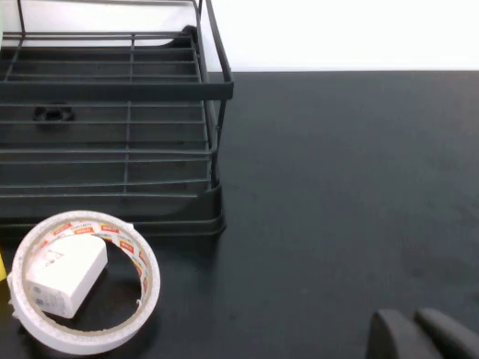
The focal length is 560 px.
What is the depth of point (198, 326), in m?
0.382
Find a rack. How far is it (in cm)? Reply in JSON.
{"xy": [110, 129], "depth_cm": 54.5}
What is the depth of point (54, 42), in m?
0.668
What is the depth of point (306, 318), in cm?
39.2
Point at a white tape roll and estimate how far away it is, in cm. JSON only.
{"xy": [64, 340], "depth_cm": 34.0}
